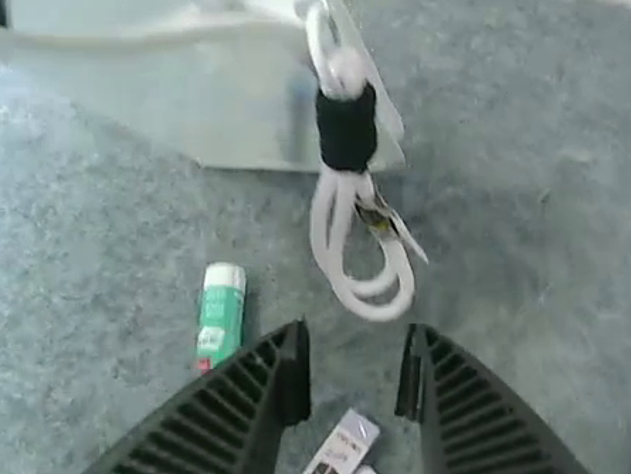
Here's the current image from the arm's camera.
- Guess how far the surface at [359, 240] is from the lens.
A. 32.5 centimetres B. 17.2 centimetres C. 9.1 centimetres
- A.
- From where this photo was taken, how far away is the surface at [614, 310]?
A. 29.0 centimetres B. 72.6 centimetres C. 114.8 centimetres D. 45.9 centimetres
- A.
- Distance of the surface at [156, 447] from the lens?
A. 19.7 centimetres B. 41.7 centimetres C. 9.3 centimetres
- C.
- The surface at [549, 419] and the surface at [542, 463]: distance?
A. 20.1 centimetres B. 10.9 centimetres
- A.
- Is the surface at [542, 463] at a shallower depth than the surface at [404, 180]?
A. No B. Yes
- B.
